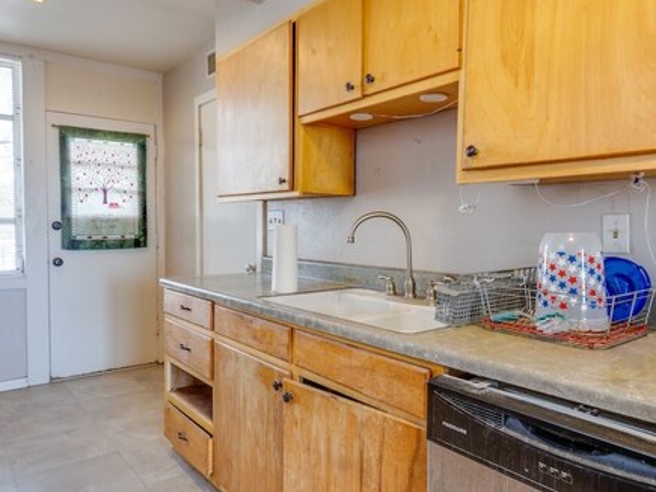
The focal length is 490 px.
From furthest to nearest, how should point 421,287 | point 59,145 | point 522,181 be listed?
point 59,145, point 421,287, point 522,181

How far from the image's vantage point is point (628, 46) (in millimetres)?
1062

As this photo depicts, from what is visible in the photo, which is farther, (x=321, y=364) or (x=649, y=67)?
(x=321, y=364)

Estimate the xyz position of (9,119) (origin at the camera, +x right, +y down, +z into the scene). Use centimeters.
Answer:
(-236, -93, 365)

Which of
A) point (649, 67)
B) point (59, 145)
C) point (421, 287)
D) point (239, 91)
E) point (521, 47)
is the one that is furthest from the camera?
point (59, 145)

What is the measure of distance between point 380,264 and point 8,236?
3043 mm

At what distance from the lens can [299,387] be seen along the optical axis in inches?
60.3

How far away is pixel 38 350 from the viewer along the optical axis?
3.77 m

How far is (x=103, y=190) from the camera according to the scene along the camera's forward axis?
157 inches

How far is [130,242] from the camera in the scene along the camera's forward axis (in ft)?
13.5

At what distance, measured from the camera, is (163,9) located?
3.05m

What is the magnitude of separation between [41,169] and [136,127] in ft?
2.68

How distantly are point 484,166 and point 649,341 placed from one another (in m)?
0.60

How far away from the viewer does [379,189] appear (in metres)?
2.14

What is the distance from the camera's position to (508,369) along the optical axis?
0.98 m

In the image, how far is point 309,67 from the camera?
1.99 metres

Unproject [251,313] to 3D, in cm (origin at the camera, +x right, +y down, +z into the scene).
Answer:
(-29, 25, 181)

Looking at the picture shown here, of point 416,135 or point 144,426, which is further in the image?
point 144,426

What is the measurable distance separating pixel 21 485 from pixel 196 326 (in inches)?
45.4

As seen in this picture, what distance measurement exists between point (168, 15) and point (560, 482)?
330cm

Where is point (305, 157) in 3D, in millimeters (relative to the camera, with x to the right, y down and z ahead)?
(-97, -381, 2109)

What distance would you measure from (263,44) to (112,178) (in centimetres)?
234

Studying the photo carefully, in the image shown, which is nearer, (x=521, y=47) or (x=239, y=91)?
(x=521, y=47)
